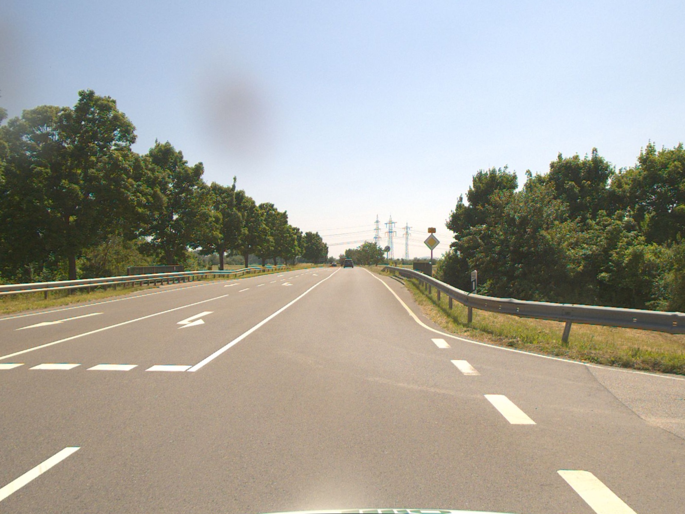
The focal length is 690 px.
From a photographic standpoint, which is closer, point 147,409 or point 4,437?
point 4,437

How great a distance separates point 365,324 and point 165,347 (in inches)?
231

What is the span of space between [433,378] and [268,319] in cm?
938

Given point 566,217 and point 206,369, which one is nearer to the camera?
point 206,369

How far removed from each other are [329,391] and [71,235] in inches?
1078

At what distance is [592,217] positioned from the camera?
4021 cm

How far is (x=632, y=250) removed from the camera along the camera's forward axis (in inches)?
1291

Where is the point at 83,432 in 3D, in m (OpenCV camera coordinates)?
(-2.31, 1.49, 6.24)

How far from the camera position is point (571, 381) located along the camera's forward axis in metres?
9.12

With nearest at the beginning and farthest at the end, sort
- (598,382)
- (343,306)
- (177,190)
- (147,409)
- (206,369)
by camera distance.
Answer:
(147,409) < (598,382) < (206,369) < (343,306) < (177,190)

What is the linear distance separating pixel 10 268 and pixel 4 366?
27.2 metres

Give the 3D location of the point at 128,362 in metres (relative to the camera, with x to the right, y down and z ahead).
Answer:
(-3.26, 1.52, 10.61)

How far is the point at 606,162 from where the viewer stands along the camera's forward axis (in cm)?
4001

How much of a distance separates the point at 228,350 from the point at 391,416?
547 centimetres

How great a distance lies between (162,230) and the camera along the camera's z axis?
5059cm

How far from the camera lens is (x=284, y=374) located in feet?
31.3

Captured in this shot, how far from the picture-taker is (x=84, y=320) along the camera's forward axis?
1781cm

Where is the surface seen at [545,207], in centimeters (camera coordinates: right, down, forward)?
(1159, -268, 3913)

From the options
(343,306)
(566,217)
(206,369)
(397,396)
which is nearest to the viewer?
(397,396)

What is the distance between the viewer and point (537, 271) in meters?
36.0

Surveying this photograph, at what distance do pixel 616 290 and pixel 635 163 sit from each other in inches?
519

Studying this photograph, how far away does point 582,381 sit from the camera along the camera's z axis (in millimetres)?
9192

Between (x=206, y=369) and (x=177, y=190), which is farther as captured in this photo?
(x=177, y=190)
